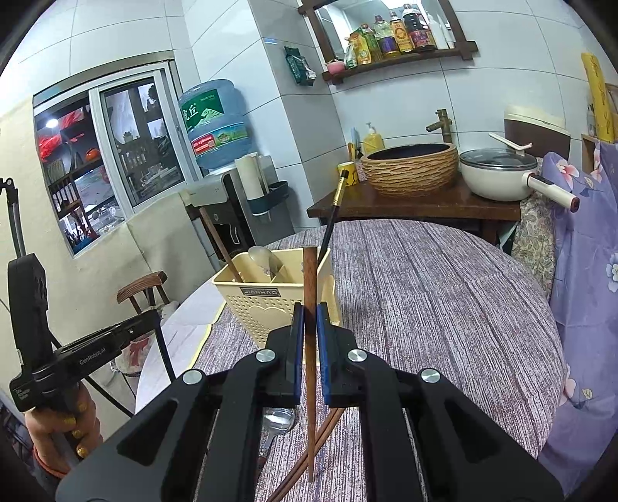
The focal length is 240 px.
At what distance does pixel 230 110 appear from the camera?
0.819 metres

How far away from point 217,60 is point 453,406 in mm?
1339

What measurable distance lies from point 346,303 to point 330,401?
34.6 centimetres

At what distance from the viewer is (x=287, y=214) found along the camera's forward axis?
3.611 ft

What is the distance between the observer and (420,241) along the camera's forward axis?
50.3 cm

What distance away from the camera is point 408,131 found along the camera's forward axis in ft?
3.112

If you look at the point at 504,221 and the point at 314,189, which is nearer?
the point at 504,221

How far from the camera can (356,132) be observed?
1095 mm

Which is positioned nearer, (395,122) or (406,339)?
(406,339)

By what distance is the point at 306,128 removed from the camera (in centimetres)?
92.7

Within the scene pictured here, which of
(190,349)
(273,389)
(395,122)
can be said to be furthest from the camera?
(395,122)

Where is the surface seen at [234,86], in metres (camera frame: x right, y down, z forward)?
(-0.334, -0.721, 0.833)

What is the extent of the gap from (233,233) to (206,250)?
25.6cm

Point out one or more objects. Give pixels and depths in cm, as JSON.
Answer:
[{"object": "white pot", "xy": [498, 174], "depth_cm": 46.7}, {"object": "purple striped cloth", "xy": [425, 290], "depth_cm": 36.7}, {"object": "metal spoon", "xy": [276, 423], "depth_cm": 22.1}, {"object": "brown wooden chopstick", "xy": [310, 278], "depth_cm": 12.3}, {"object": "cream perforated utensil holder", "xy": [270, 301], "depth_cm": 25.5}]

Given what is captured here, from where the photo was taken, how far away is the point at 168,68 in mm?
798

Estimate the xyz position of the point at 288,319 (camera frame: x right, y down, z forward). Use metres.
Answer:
(-0.024, 0.080, 0.263)

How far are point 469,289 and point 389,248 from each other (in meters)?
0.218

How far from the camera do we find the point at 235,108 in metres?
0.838
